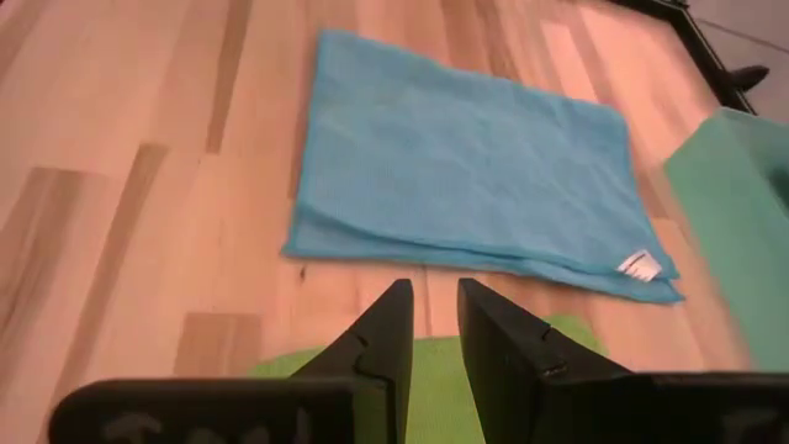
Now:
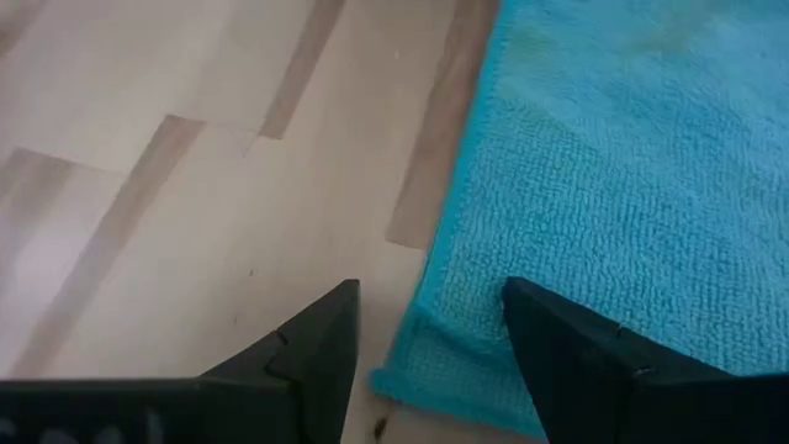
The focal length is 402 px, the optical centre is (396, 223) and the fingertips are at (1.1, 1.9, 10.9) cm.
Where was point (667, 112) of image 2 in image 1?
[398, 133]
